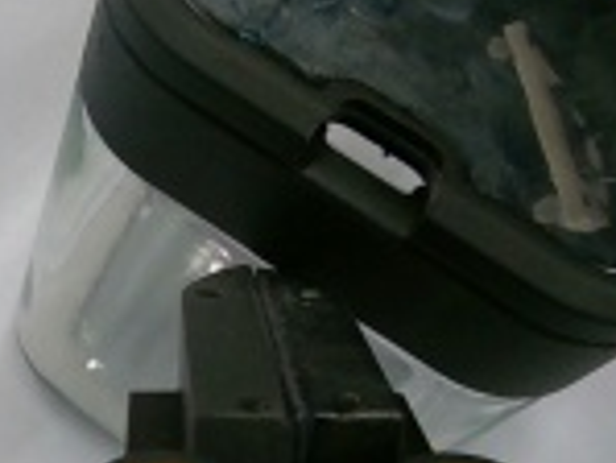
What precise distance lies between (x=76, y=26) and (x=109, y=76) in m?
0.12

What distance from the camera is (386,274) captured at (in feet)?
0.31

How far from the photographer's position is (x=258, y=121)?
0.09 meters

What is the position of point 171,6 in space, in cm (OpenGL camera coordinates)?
(-1.4, 2.3, -9.4)

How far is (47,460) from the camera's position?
14.6 cm

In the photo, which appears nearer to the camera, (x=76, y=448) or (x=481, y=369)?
(x=481, y=369)

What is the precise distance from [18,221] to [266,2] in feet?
0.30

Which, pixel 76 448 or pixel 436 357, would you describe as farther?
pixel 76 448

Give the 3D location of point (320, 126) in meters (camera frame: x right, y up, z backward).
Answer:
(0.001, 0.010, -0.093)

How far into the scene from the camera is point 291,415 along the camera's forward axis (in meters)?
0.08

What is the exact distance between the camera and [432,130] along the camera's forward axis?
0.10 metres

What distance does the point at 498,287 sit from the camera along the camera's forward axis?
9.4 cm

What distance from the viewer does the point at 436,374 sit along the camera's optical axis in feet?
0.31

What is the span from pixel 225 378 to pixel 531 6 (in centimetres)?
6.2

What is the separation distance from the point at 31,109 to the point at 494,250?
127mm

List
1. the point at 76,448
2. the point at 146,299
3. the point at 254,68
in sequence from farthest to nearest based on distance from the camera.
the point at 76,448 → the point at 146,299 → the point at 254,68

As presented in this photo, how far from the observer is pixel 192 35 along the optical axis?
9.3 cm

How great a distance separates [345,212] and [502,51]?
30mm

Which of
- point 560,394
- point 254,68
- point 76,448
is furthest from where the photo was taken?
point 560,394

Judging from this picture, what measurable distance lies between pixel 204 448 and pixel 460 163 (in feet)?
0.13

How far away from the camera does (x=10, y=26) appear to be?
20.1 cm

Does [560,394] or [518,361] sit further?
[560,394]

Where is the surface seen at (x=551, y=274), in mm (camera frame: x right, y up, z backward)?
(24, -5, -93)
